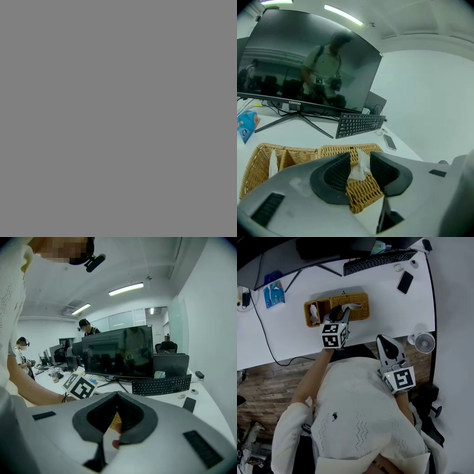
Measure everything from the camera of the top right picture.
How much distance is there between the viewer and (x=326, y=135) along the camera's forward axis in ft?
0.97

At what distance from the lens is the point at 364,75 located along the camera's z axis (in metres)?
0.30

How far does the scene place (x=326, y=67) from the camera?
21.3 centimetres

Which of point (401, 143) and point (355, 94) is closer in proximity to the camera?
point (355, 94)

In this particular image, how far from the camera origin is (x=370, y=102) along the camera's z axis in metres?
0.48

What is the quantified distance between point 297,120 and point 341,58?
1.106 ft

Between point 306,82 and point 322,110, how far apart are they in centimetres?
20.0

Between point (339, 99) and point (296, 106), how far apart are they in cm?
22.1

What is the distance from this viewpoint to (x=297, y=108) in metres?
0.29

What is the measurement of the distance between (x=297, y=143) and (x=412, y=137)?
34.16 inches

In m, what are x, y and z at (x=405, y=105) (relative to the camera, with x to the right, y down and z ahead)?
(0.587, -0.155, 0.700)

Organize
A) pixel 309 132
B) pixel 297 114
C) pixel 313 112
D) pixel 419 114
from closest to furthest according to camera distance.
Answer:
pixel 309 132 → pixel 297 114 → pixel 313 112 → pixel 419 114

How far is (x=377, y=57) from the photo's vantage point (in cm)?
27.9

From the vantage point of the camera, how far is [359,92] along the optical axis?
32.5 centimetres

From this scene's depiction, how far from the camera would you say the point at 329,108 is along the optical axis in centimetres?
28.9

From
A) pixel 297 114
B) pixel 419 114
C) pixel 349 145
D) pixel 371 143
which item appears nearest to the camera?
pixel 349 145

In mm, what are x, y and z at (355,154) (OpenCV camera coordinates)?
(0, 86, 154)

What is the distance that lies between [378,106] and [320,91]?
0.44 metres

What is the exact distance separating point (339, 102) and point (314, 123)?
17.3 cm

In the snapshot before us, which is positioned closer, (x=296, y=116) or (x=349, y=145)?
(x=349, y=145)

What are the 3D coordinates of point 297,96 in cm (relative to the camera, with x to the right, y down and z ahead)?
(-20.9, -8.1, 20.7)

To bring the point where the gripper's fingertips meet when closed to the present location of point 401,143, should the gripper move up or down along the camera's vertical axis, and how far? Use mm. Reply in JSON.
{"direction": "down", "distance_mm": 161}

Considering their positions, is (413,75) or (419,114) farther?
(413,75)

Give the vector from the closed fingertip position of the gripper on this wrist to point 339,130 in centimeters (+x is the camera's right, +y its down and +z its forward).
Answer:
(-8.1, -0.2, 18.2)

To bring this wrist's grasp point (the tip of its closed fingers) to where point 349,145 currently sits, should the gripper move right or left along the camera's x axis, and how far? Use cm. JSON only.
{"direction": "left", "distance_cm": 2.9}

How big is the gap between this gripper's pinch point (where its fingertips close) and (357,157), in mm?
56

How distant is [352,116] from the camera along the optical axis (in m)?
0.31
